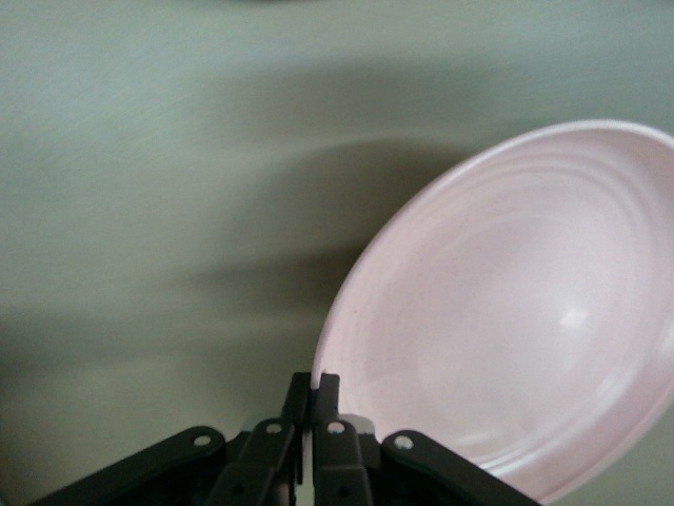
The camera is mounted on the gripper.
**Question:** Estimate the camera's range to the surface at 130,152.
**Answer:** Around 186 mm

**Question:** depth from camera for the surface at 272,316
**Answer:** Around 226 mm

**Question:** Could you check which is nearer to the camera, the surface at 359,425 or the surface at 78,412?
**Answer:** The surface at 359,425

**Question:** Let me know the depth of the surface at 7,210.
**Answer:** Around 188 mm

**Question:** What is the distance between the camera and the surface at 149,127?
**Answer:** Around 184 mm

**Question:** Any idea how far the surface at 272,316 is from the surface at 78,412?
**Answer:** Around 126 mm

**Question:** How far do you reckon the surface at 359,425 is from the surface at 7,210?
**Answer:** Around 187 mm

